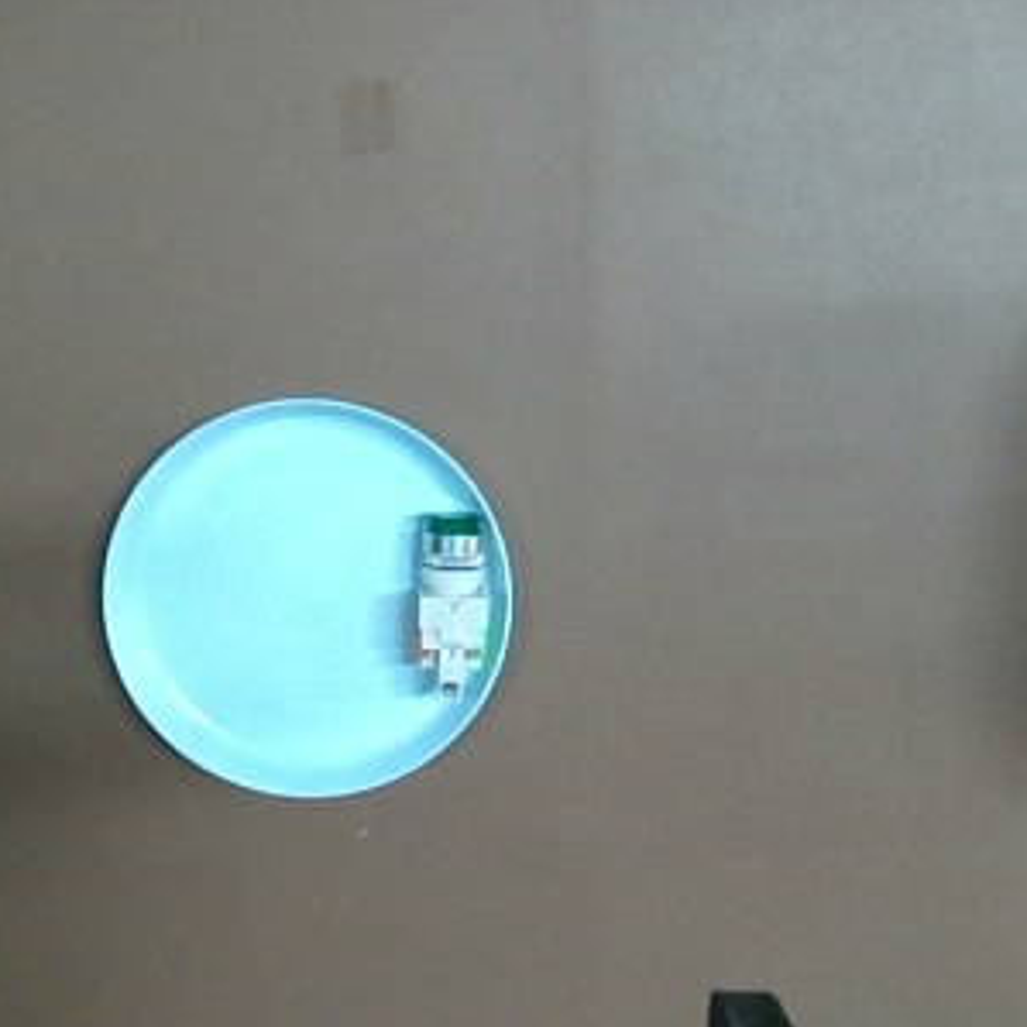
The span of the light blue plate located at (262, 561) from edge to edge is 19 cm.
From where the picture was taken, the light blue plate located at (262, 561) is about 61 cm away.
